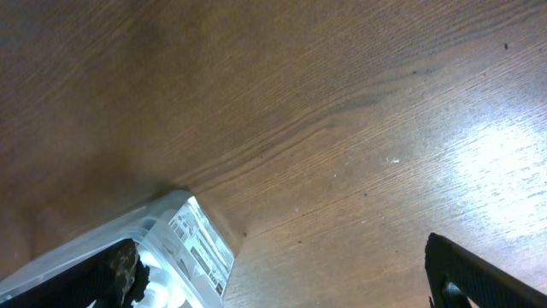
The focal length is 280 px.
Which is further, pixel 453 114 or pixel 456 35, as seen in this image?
pixel 453 114

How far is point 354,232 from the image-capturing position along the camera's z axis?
296mm

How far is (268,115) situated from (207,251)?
0.491 feet

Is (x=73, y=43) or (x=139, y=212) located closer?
(x=73, y=43)

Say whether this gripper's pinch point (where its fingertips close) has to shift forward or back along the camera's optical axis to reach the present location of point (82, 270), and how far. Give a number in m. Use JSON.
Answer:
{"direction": "back", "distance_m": 0.023}

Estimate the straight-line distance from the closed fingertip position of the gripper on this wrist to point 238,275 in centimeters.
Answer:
27.2

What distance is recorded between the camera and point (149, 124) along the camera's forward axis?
11.32 inches

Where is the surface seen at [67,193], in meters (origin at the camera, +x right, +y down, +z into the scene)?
(-0.248, 0.050, 0.334)

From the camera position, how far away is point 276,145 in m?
0.276

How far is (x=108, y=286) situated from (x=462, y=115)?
11.02 inches

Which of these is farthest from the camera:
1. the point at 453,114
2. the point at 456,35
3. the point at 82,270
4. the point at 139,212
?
the point at 139,212

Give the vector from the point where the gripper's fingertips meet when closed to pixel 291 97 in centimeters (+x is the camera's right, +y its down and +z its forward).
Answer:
(2.0, -8.7, 16.3)

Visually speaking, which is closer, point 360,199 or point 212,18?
point 212,18

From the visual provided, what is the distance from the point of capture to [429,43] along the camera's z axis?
0.227 meters

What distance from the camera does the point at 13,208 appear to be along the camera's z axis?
0.354 metres

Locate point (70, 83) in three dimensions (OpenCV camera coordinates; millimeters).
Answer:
(-208, -72, 284)

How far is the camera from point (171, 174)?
0.996 feet

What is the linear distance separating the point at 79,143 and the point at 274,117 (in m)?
0.222

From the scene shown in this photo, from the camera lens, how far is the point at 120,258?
81mm

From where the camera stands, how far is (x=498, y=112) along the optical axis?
237 millimetres

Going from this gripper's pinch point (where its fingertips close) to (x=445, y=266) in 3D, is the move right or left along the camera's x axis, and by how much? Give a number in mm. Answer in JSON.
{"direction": "right", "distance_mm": 49}

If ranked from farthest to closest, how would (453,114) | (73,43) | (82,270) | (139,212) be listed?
1. (139,212)
2. (73,43)
3. (453,114)
4. (82,270)

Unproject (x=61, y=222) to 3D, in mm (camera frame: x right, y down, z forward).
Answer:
(-267, 89, 351)

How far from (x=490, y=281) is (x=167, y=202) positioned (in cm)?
28.0

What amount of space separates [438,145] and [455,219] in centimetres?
8.2

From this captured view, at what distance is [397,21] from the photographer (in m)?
0.225

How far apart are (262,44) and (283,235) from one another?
0.657 feet
